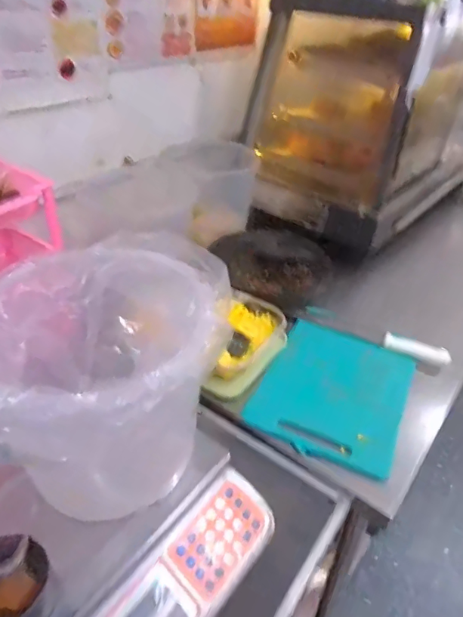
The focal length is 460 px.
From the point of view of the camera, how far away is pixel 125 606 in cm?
51.5

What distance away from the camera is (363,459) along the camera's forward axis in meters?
0.727

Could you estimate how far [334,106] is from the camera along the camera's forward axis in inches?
45.82

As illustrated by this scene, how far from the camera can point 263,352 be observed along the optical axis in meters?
0.842

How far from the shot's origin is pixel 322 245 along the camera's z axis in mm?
1156

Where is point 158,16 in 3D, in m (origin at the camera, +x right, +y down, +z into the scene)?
(-0.166, -0.668, 1.033)

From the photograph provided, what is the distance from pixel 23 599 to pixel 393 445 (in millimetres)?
537

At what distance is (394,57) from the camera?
3.493 feet

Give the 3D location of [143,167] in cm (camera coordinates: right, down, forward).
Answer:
(-22.0, -35.3, 114.9)

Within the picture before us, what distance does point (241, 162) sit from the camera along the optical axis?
1.312m

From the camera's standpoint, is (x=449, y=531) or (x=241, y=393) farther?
(x=449, y=531)

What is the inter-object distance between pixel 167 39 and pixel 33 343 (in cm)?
86.5

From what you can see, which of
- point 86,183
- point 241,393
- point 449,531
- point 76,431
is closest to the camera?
point 76,431

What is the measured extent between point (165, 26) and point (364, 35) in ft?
1.539

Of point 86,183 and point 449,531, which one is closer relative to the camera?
point 86,183

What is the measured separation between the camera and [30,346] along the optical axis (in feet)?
1.820

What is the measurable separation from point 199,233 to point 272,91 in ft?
1.386

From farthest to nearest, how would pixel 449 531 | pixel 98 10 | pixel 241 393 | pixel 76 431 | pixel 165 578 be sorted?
pixel 449 531 → pixel 98 10 → pixel 241 393 → pixel 165 578 → pixel 76 431

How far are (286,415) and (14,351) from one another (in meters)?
0.443

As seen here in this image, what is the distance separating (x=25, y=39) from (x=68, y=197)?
313 mm

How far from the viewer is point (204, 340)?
0.469 m

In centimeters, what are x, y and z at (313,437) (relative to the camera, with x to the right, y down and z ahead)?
(13.3, 20.9, 76.0)

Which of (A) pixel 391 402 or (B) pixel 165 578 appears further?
(A) pixel 391 402
